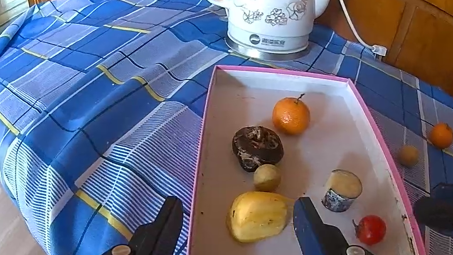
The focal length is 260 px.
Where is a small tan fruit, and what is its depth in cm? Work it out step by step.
Position in the image: (267, 175)
Edge pixels: (253, 178), (281, 178)
Apparent size = 281 − 253 = 28 px
Real size ≈ 2.4 cm
Depth = focal length × real size / apparent size = 260 × 2.4 / 28 = 22.3 cm
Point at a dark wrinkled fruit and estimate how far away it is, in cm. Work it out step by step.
Position in the image: (256, 145)
Edge pixels: (234, 154), (279, 139)
Apparent size = √((279 − 234)² + (154 − 139)²) = 47 px
Real size ≈ 4.5 cm
Depth = focal length × real size / apparent size = 260 × 4.5 / 47 = 24.9 cm
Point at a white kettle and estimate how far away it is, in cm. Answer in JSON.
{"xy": [272, 4], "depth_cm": 34.6}
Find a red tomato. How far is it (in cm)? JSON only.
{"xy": [371, 228], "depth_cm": 18.1}
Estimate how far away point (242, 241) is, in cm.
18.5
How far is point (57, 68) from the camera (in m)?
0.37
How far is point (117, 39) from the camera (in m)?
0.44
